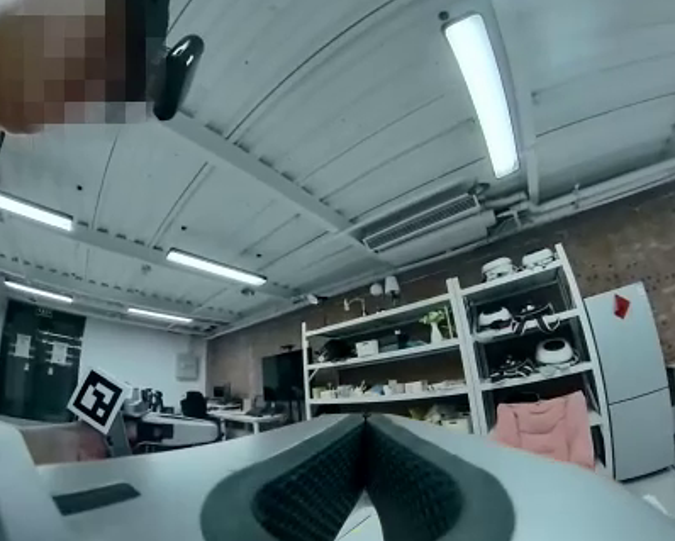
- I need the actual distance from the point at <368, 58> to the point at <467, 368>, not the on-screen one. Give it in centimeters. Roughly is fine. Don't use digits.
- Two hundred thirty-six centimetres.
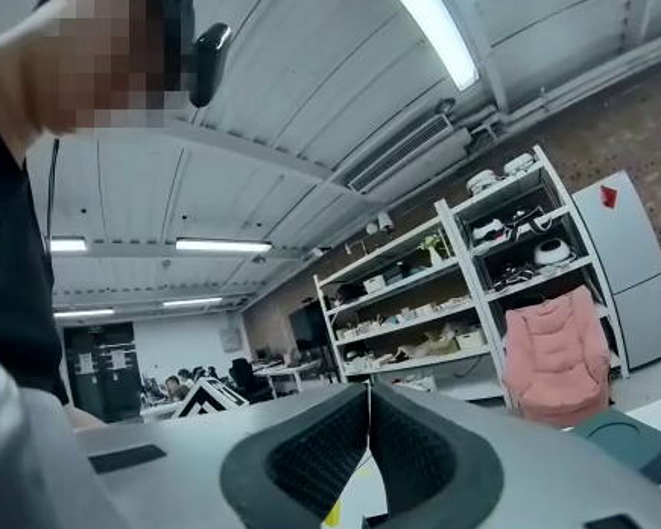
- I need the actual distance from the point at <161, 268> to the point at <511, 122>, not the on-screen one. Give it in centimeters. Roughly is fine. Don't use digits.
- Five hundred thirty-four centimetres.
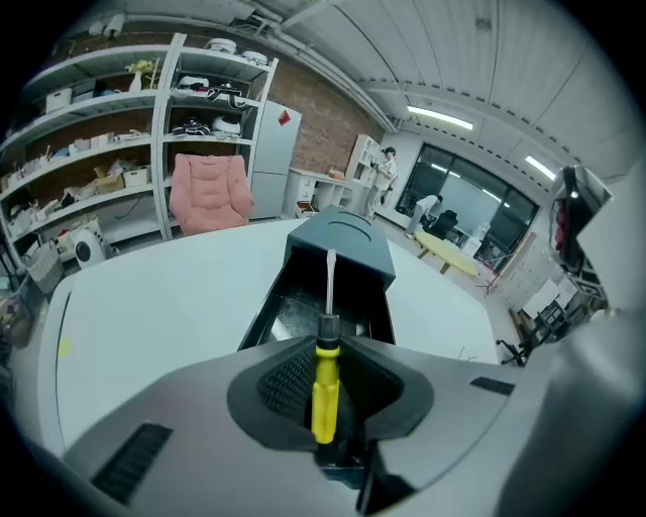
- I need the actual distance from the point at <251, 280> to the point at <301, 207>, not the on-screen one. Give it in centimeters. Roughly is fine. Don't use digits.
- Two hundred forty-six centimetres.
